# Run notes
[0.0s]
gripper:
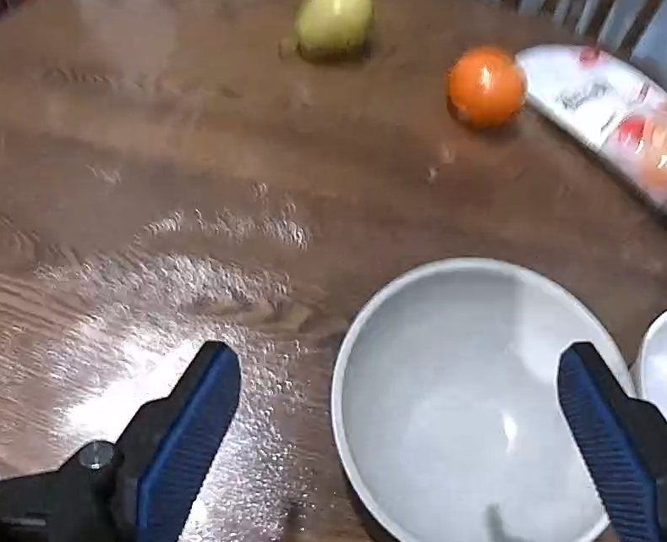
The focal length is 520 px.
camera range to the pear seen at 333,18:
339 millimetres
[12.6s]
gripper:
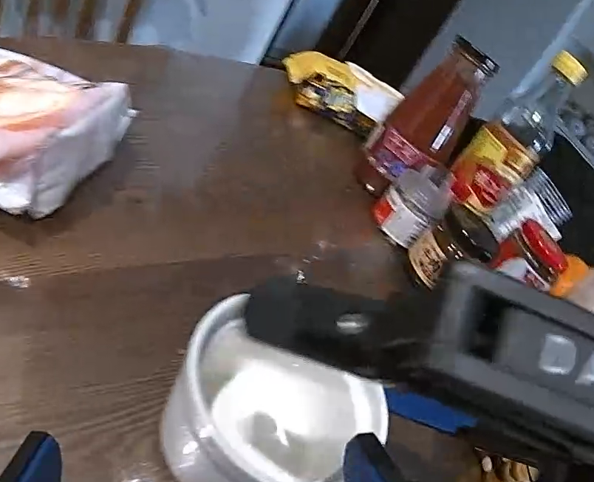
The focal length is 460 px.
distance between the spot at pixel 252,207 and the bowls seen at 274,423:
180 millimetres
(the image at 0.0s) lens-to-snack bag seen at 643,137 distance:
336 millimetres
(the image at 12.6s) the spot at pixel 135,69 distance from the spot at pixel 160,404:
343 millimetres
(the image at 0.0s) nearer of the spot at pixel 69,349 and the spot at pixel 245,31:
the spot at pixel 69,349
